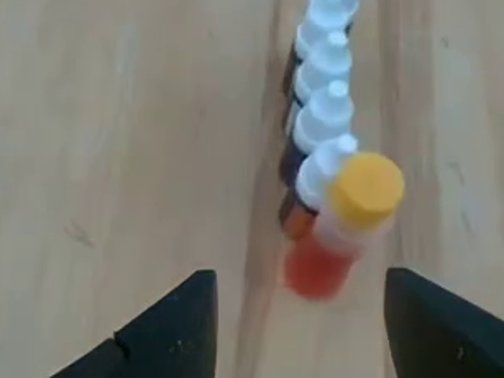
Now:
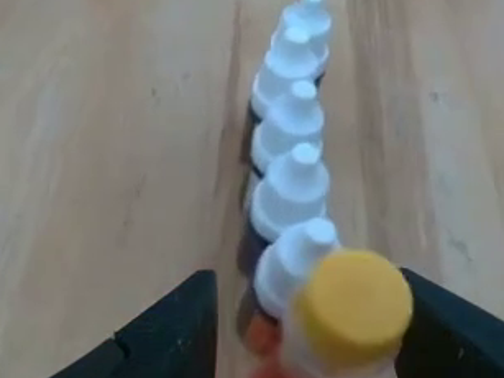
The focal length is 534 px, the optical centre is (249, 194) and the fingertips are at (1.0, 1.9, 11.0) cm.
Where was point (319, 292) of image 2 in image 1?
[345, 179]
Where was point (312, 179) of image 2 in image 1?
[342, 108]
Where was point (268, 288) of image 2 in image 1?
[306, 186]
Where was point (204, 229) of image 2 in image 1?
[254, 147]
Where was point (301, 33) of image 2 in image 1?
out of view
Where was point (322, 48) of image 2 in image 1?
[353, 2]
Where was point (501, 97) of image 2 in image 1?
[503, 43]
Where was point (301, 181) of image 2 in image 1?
[334, 109]
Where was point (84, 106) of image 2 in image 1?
[154, 44]
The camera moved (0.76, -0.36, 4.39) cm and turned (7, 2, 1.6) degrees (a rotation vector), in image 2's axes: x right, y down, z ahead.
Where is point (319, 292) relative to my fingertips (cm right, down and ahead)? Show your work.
Same point in image 1: (345, 179)
Lens distortion: small
Corrected for the turn = (345, 179) rotated by (-7, -2, -1.6) degrees = (327, 242)
Parallax in y = 242 - 292 = -50 px
Pixels from centre = 242 - 194 = 48 px
Depth = (focal length × move down - pixels from centre × move ahead) / parallax = (534 × (-0.36) - 48 × 4.39) / (-50) = (-192.24 - 210.72) / (-50) = -402.96 / (-50) = 8.1 cm
Right of the camera = (x - centre x) × depth / focal length = (319 - 249) × 8.1 / 534 = 1.1 cm
Down from the camera = (y - centre y) × depth / focal length = (292 - 194) × 8.1 / 534 = 1.5 cm
From the fingertips = (right, down, depth) - fingertips = (1.1, 1.5, 8.1) - (1.0, 1.9, 11.0) = (0.1, -0.4, -2.9) cm
Would the fingertips close on that exact spot? maybe
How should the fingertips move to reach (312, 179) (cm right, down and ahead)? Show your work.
Same point in image 1: (342, 108)
Lens distortion: small
Corrected for the turn = (342, 108) rotated by (-7, -2, -1.6) degrees = (320, 172)
Parallax in x = 320 - 312 = 8 px, too small to triangulate
Estimated depth ≈ 11.8 cm
Right of the camera = (x - centre x) × depth / focal length = (312 - 249) × 11.8 / 534 = 1.4 cm
Down from the camera = (y - centre y) × depth / focal length = (179 - 194) × 11.8 / 534 = -0.3 cm
From the fingertips = (right, down, depth) - fingertips = (1.4, -0.3, 11.8) - (1.0, 1.9, 11.0) = (0.4, -2.2, 0.8) cm
Would the fingertips close on that exact spot? no
